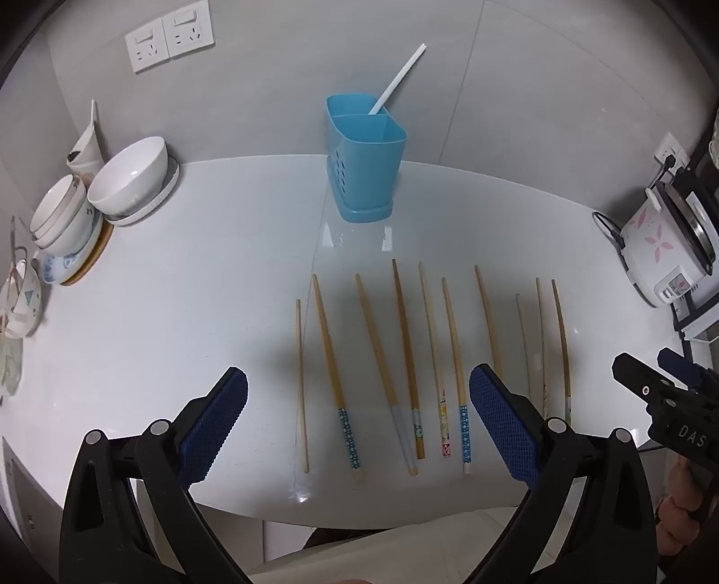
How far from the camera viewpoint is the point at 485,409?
0.287 feet

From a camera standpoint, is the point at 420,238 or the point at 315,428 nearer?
the point at 315,428

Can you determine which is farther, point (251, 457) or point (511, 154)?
point (511, 154)

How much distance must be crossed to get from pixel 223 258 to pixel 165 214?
17.6cm

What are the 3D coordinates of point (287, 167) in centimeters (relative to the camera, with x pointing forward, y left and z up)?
(43.3, 11.9, 22.0)

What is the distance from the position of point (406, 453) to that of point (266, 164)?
1.595ft

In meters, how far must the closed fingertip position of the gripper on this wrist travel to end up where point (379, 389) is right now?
0.16

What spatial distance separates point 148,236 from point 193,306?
0.18 m

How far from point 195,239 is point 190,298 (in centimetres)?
10.1

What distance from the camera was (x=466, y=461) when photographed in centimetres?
23.5

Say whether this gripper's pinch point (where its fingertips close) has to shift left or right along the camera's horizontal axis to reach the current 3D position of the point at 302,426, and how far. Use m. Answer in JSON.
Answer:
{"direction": "left", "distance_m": 0.053}

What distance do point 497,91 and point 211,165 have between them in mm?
522

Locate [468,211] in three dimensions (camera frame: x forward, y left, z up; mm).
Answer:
(409, -181, 136)

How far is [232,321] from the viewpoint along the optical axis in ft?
0.97

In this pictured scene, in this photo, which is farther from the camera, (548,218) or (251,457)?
(548,218)

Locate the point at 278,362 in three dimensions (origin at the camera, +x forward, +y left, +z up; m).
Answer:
(0.279, 0.082, -0.071)

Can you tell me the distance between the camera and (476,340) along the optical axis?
30.4 cm

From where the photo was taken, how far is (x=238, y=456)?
8.91 inches

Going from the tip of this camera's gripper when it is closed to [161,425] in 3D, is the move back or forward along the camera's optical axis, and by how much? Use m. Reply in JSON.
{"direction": "back", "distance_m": 0.071}

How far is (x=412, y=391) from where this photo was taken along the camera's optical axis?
0.27 m

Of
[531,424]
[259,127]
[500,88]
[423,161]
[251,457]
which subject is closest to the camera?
[531,424]

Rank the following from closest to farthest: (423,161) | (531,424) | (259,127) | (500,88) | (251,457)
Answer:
(531,424) → (251,457) → (500,88) → (259,127) → (423,161)

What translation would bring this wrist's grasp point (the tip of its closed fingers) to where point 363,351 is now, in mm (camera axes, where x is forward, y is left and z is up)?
(160, -8, -26)

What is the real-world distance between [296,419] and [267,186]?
349 millimetres

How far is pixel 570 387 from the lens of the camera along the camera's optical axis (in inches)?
10.84

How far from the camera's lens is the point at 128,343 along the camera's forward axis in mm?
268

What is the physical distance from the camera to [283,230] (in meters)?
0.36
